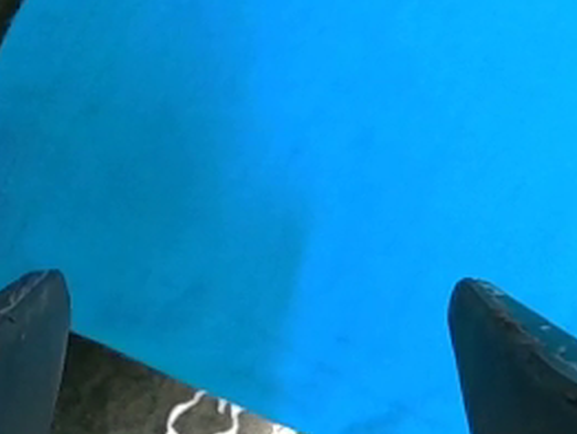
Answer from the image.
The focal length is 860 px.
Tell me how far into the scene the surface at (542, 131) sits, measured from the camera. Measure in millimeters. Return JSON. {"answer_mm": 224}
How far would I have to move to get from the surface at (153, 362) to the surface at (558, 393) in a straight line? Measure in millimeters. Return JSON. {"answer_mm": 99}
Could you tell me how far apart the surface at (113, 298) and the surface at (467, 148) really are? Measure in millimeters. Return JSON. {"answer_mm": 95}
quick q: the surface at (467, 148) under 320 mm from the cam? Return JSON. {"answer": true}
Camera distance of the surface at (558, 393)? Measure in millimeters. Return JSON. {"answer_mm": 100}
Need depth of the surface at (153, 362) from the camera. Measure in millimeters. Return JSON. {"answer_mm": 179}
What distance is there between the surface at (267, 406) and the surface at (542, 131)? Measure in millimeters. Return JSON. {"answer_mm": 101}
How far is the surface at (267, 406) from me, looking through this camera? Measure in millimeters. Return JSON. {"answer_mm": 192}
